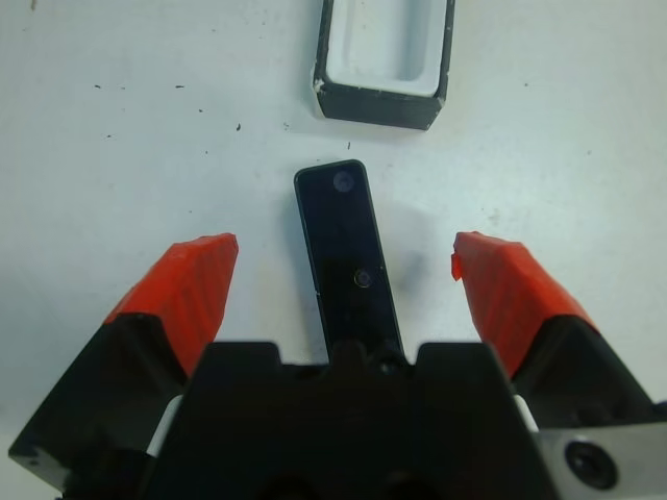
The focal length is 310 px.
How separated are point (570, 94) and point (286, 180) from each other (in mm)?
131

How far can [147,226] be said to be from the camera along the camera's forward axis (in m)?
0.126

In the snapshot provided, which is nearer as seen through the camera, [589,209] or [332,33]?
[332,33]

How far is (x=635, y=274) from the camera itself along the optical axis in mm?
133

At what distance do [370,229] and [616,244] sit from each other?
0.359 feet

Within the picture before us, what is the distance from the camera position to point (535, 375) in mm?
79

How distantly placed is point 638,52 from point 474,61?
0.262 feet

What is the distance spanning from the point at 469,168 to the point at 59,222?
0.560ft

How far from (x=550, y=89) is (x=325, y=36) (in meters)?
0.100

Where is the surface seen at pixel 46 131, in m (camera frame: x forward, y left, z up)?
(0.125, 0.123, 0.057)

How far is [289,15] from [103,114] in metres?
0.088

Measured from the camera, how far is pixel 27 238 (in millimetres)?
123

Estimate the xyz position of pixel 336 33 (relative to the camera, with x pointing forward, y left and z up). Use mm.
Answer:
(111, 3, 84)

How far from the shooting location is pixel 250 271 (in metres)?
0.128

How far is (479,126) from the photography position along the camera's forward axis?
13.3 centimetres

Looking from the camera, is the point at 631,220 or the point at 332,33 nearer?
the point at 332,33

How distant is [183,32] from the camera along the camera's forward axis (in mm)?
130

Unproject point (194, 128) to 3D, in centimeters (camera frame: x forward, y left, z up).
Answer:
(12.9, 6.2, 5.9)

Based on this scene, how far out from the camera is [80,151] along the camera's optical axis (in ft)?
0.413

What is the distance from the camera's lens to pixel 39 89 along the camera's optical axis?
12.6cm
